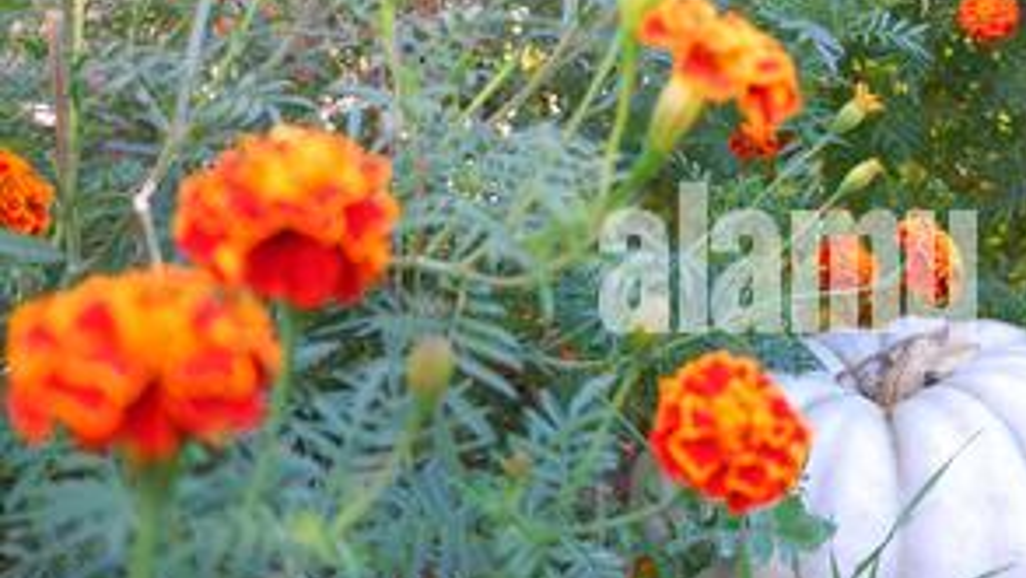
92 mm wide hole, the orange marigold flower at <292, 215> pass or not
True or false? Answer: True
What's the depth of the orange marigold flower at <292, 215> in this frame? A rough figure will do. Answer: 559 mm
